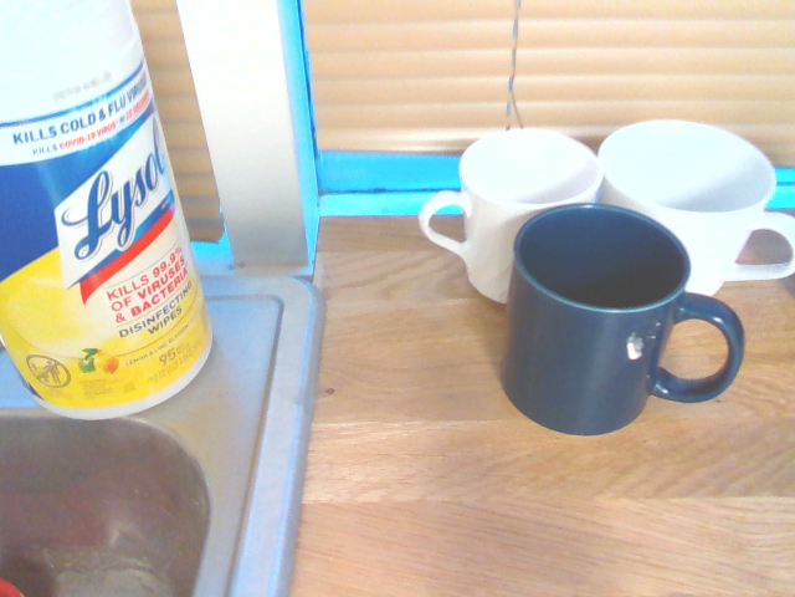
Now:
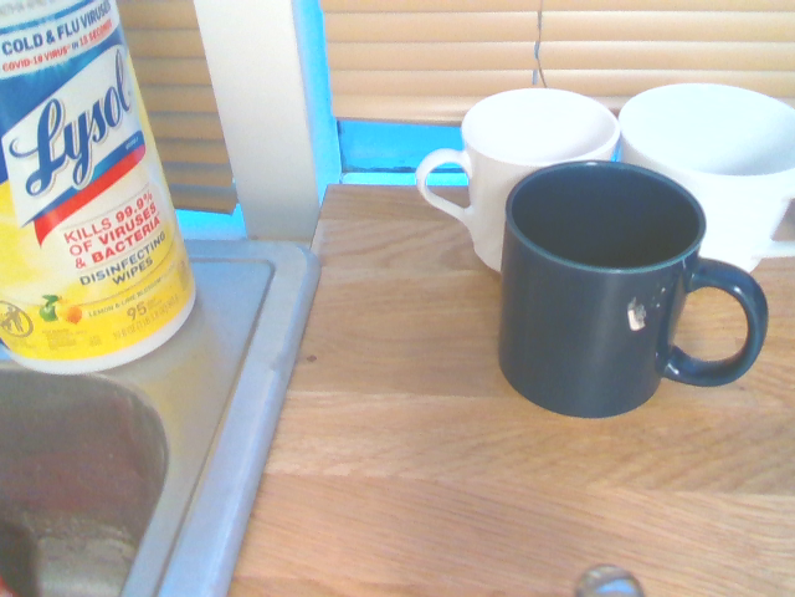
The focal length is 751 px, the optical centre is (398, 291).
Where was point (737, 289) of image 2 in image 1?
[717, 319]
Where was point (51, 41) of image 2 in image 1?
[103, 118]
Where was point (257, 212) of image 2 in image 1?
[245, 240]
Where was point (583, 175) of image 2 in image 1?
[579, 220]
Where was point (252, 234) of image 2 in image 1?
[240, 262]
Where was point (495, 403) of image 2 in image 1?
[503, 426]
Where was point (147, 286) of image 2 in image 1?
[177, 333]
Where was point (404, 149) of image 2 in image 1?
[380, 174]
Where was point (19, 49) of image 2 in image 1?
[75, 128]
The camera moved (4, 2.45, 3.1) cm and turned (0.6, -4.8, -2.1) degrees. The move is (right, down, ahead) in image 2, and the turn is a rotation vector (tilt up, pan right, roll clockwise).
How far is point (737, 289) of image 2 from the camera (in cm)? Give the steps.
In image 1: (717, 319)
Lens distortion: small
Without the rotation = (717, 319) rotated by (-0.6, 4.8, 2.1) degrees = (793, 342)
Shift in x = 793 - 737 = 56 px
Pixels from centre = 793 - 398 = 395 px
Depth = (focal length * move right - pixels from centre * move ahead) / shift = (751 * 4 - 395 * 3.1) / 56 = (3004 - 1224.5) / 56 = 1779.5 / 56 = 31.8 cm
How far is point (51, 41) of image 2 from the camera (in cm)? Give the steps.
In image 1: (103, 118)
Lens distortion: small
Without the rotation = (103, 118) rotated by (-0.6, 4.8, 2.1) degrees = (180, 122)
Shift in x = 180 - 51 = 129 px
Pixels from centre = 180 - 398 = -218 px
Depth = (focal length * move right - pixels from centre * move ahead) / shift = (751 * 4 - (-218) * 3.1) / 129 = (3004 - (-675.8)) / 129 = 3679.8 / 129 = 28.5 cm
